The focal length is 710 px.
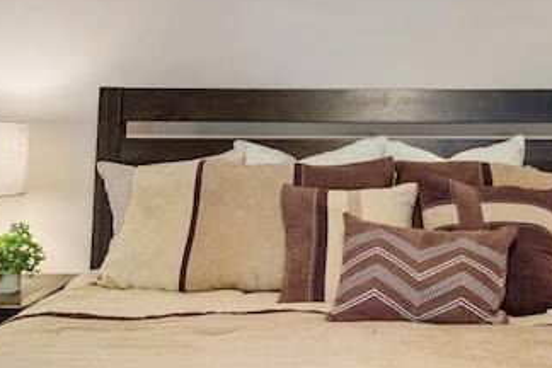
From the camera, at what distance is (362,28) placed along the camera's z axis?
2795 mm

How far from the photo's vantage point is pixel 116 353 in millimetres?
1623

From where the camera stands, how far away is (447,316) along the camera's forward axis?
5.83ft

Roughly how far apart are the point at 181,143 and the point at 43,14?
2.64ft

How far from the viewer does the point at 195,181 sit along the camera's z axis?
236 centimetres

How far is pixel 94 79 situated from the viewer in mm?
2990

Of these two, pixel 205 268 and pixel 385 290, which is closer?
pixel 385 290

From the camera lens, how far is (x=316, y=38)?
2828mm

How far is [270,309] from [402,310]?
1.22ft

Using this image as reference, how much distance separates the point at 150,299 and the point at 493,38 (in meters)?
1.62

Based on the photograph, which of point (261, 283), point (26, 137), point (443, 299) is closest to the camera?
point (443, 299)

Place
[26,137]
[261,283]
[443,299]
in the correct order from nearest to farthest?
[443,299], [261,283], [26,137]

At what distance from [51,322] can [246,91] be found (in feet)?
3.98

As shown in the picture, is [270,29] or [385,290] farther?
[270,29]

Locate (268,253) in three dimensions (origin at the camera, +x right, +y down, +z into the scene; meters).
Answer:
(-0.02, 0.21, 2.20)

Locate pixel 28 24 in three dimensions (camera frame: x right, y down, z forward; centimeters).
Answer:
(-99, -65, 301)

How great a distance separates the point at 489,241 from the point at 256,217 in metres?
0.74

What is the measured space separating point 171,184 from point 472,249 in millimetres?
1012

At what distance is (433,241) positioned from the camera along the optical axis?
1.89 m

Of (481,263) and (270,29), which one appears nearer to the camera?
(481,263)

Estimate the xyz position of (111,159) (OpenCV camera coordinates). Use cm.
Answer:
(-62, -10, 285)

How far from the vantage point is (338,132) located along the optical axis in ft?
9.44

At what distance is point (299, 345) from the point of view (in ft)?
5.27
